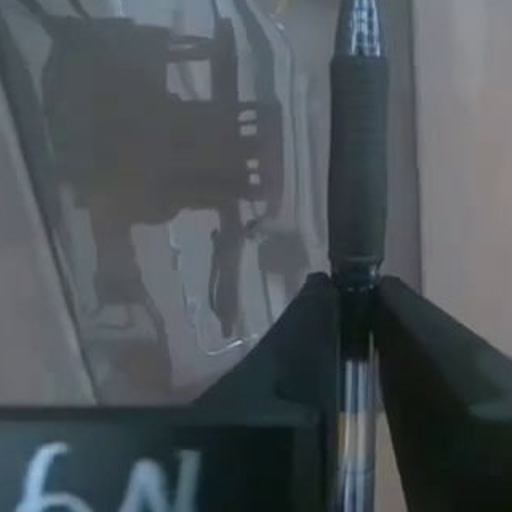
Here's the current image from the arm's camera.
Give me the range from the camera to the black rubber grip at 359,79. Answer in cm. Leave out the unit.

10

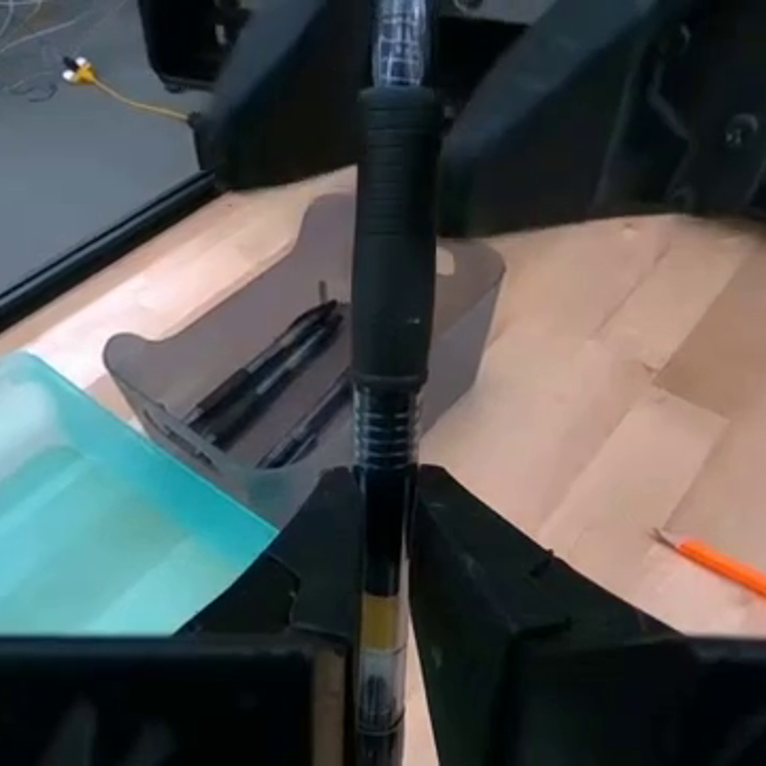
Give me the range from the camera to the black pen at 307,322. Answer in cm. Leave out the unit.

47

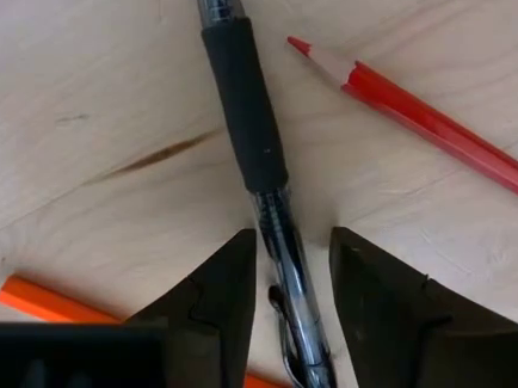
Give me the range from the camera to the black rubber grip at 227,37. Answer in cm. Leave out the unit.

8

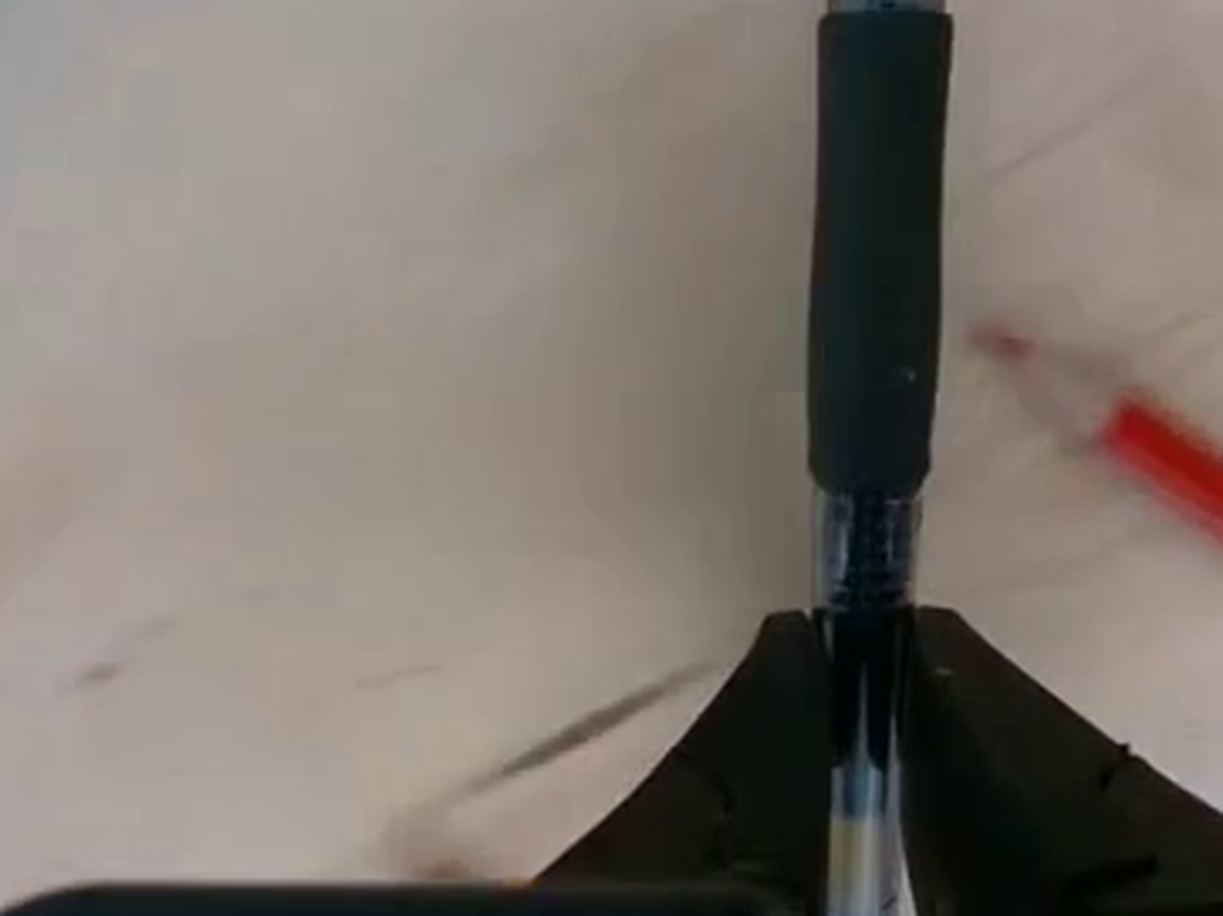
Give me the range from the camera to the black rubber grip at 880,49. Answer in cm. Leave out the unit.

8

